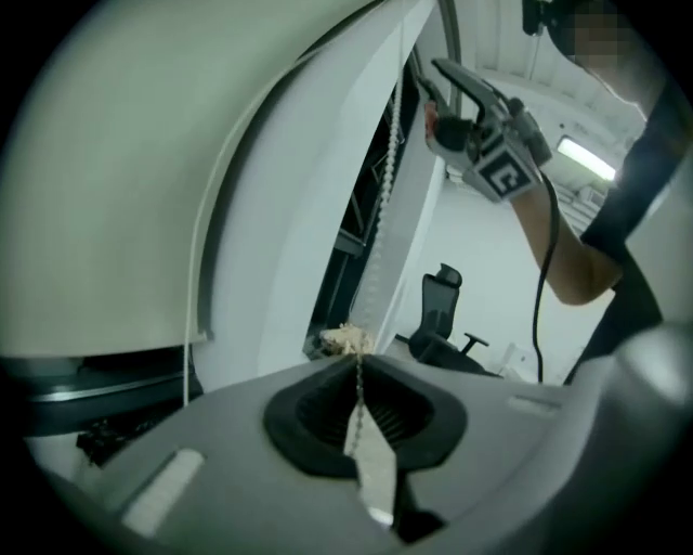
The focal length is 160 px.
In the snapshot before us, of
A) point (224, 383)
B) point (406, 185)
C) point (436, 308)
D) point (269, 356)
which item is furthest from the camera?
point (436, 308)

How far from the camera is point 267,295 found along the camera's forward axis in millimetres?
175

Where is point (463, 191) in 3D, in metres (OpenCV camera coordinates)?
(1.533, -1.157, 1.815)

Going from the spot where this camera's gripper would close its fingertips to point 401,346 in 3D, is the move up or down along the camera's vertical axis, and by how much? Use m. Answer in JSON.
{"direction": "down", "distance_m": 0.848}

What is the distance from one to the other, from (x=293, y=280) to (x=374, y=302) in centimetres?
77.9

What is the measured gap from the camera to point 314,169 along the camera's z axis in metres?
0.157

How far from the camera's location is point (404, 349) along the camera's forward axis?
1.858 meters

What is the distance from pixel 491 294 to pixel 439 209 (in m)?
1.308

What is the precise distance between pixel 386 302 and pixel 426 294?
0.411 metres

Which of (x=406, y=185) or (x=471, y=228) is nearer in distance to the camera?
(x=406, y=185)

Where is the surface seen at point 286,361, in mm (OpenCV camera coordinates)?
(-104, 136, 229)

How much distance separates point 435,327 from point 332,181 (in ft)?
4.210

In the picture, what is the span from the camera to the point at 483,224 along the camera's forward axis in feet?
5.662

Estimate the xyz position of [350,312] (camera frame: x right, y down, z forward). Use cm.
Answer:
(-1.0, 22.9, 98.2)

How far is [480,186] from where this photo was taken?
0.136 m

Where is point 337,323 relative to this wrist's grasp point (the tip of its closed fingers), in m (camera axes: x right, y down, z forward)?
(-0.101, 0.251, 0.892)

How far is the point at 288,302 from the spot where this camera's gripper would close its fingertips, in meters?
0.125

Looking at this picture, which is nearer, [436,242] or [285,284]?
[285,284]

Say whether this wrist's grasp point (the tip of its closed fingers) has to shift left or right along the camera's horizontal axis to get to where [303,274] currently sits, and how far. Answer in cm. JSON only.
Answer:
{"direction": "left", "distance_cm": 7.0}

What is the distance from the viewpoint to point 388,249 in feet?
2.957

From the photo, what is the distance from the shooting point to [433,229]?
2.001 m

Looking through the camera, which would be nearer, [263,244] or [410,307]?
[263,244]

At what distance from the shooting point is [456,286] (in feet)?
4.003

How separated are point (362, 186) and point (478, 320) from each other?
209.7cm

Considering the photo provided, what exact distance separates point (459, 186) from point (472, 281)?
1.285 m

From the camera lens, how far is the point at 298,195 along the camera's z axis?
16.0 cm

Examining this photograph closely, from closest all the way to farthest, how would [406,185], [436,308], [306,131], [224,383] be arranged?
[306,131] < [224,383] < [406,185] < [436,308]
